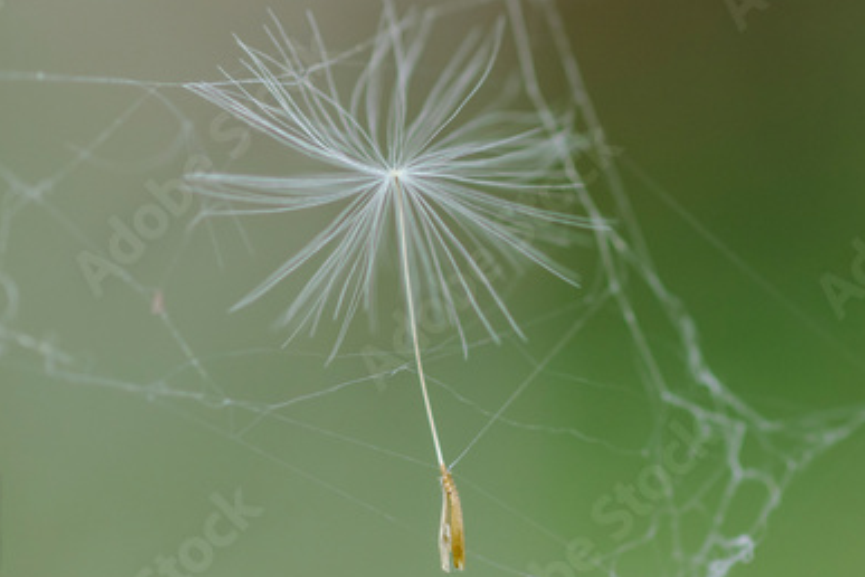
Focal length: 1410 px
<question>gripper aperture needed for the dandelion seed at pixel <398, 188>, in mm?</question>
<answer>10 millimeters</answer>
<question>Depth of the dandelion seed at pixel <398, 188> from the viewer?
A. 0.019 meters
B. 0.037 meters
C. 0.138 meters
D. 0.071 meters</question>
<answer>B</answer>
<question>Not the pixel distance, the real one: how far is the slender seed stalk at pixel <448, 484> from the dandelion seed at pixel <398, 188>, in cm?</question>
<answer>0.8 centimeters</answer>
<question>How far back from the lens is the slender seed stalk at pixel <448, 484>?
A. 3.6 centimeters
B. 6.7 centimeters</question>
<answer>A</answer>
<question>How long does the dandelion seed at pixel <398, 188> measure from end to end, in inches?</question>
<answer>0.6 inches</answer>
